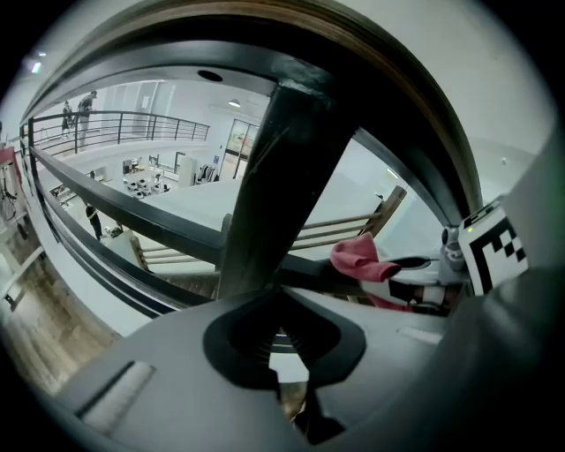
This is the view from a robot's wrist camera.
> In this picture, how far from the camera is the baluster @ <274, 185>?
8.2cm.
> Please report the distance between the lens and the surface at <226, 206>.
152.6cm.
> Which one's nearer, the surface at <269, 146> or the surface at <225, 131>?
The surface at <269, 146>.
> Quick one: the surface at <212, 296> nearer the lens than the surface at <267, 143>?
No.
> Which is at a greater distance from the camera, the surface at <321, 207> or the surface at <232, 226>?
The surface at <321, 207>.
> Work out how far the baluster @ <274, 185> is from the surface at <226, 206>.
159.0cm.
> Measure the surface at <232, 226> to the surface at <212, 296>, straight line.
192.3cm.
